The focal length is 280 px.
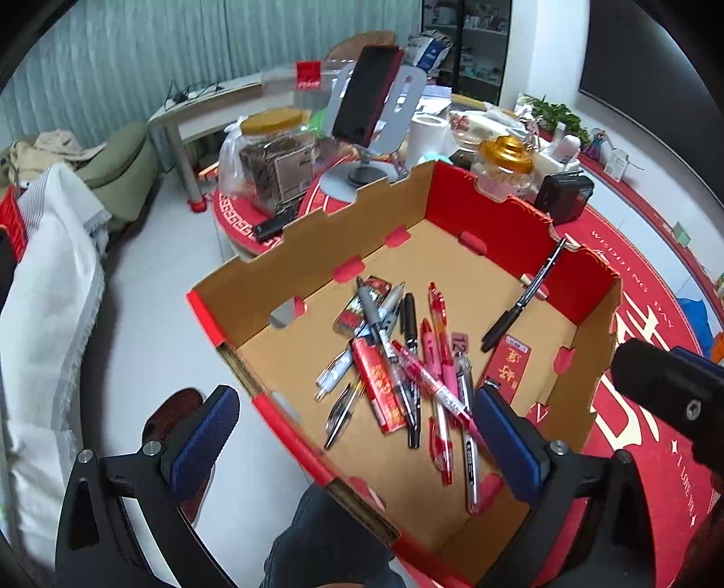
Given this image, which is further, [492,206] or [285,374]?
[492,206]

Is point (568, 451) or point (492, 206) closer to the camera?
point (568, 451)

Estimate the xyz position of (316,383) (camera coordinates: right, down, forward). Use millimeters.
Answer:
(-32, 60, 219)

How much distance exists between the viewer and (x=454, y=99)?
48.9 centimetres

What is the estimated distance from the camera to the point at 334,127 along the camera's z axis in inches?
13.44

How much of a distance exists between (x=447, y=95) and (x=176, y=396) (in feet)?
2.910

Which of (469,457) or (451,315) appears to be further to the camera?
(451,315)

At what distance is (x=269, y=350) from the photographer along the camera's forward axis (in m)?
0.236

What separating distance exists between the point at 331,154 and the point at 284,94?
166 millimetres

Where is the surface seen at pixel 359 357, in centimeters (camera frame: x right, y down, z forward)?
(0.3, 3.7, 20.9)

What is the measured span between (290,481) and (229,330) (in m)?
0.493

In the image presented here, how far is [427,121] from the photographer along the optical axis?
35.7cm

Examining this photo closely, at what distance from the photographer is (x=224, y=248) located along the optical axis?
95.6cm

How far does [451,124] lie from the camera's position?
42.7 centimetres

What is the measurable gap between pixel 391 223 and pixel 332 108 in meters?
0.222

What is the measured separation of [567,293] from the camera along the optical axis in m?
0.238

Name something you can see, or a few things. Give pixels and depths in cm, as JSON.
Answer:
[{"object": "pens", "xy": [407, 362], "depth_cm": 20.9}, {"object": "box", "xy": [317, 253], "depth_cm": 24.3}]

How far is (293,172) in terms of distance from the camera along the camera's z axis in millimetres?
424
